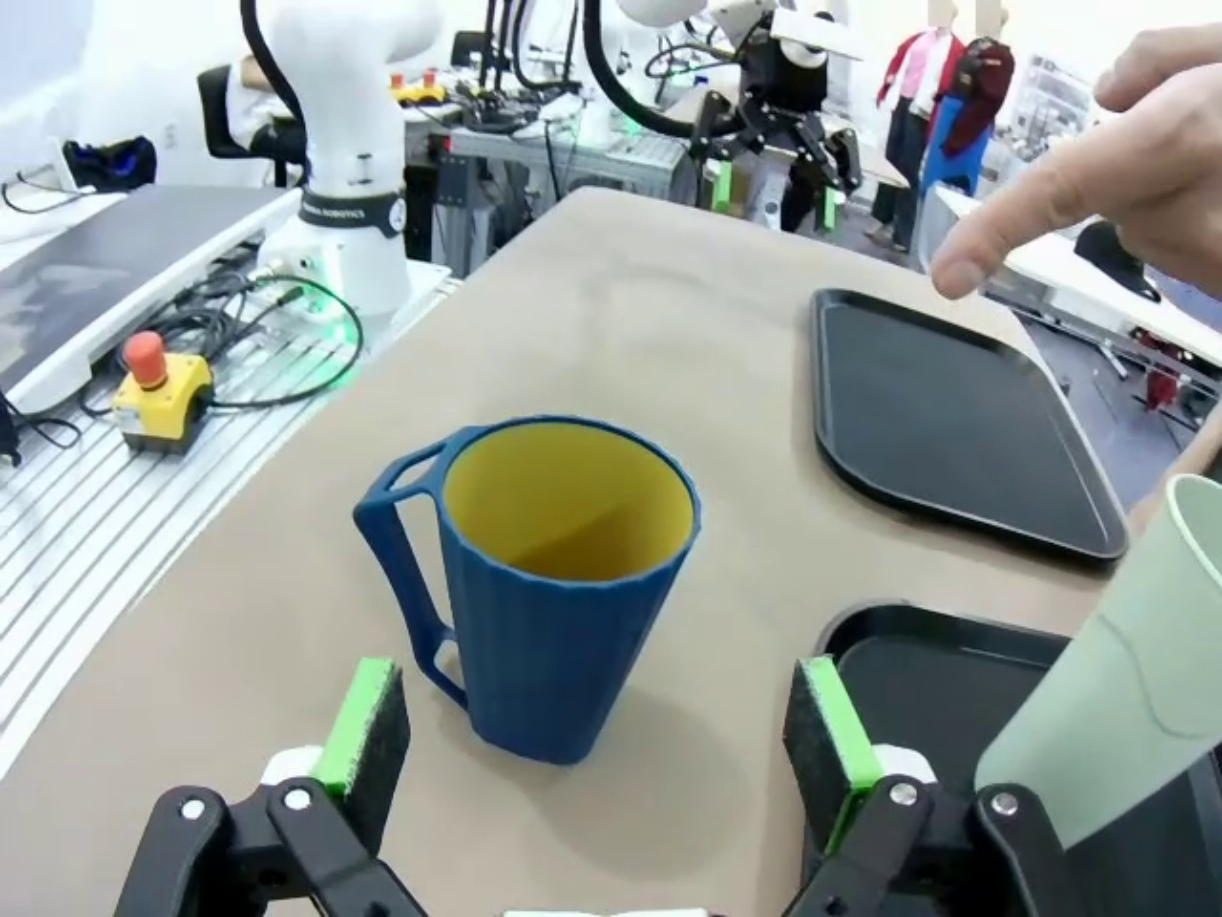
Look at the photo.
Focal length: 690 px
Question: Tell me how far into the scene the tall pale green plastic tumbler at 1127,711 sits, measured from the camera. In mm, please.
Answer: 176 mm

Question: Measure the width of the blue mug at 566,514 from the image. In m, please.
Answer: 0.099 m

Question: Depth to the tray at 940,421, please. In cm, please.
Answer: 51.0 cm

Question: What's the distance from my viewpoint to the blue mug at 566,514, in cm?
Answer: 25.2 cm

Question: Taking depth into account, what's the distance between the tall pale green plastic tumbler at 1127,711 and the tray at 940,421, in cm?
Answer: 36.7 cm

